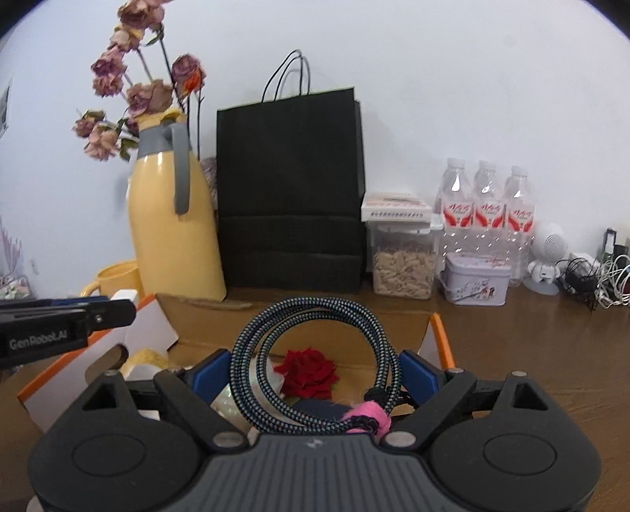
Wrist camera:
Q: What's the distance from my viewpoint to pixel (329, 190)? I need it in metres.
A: 0.431 m.
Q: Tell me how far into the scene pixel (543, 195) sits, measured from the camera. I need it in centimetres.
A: 42.3 cm.
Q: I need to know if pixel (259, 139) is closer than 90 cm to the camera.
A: Yes.
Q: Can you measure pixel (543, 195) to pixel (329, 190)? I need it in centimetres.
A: 42.7 cm.
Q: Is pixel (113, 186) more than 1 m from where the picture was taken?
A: No.
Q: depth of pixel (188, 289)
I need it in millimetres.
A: 408 mm.
